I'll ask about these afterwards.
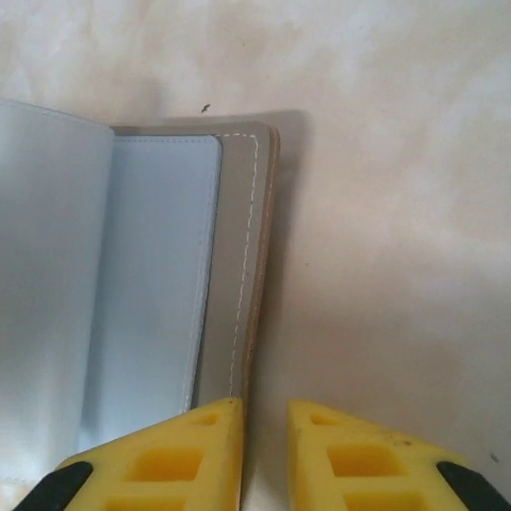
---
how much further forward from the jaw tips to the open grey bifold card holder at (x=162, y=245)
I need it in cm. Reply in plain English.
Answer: 2.3 cm in the pointing direction.
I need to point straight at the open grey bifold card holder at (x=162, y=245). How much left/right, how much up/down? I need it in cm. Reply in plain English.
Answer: The move is 2.5 cm to the left and 3.2 cm up.
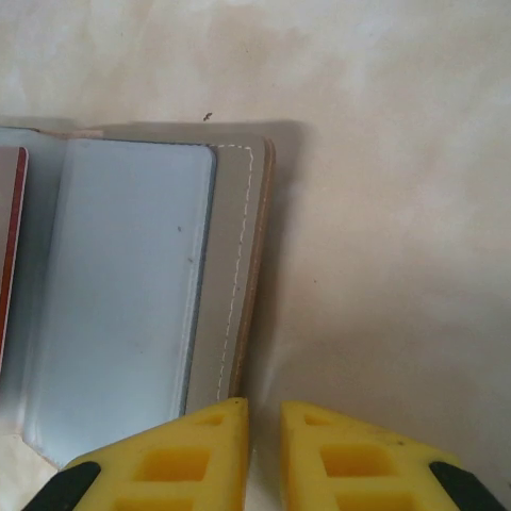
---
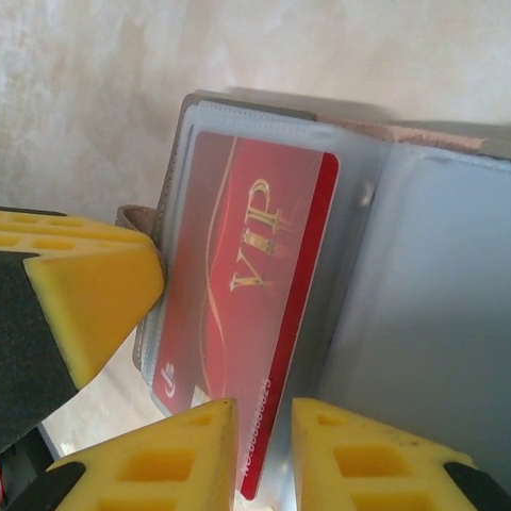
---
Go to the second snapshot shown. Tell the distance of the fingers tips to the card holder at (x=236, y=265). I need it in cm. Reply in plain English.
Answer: Looks like 3.5 cm.
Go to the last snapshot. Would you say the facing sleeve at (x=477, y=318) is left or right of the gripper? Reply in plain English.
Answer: I'd say right.
